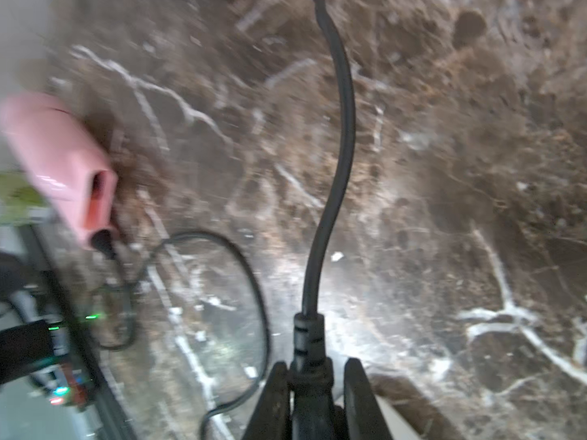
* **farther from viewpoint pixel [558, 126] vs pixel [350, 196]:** pixel [350, 196]
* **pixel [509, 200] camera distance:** 126mm
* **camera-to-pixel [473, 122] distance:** 133mm
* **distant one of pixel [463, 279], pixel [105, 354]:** pixel [105, 354]
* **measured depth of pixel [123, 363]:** 344mm
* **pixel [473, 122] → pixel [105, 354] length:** 457mm
